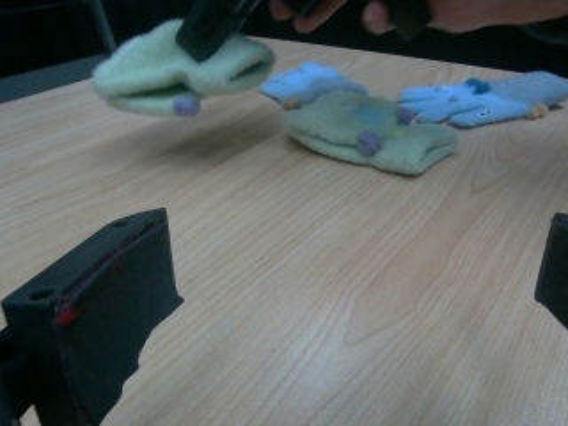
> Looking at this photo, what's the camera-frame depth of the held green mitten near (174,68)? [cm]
24.7 cm
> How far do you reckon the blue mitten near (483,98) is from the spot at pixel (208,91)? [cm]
22.1 cm
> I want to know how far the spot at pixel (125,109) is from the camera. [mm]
265 mm
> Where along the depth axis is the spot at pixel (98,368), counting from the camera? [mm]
71 mm
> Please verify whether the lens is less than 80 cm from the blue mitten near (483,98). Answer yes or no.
yes
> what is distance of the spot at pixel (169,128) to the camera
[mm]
342 mm
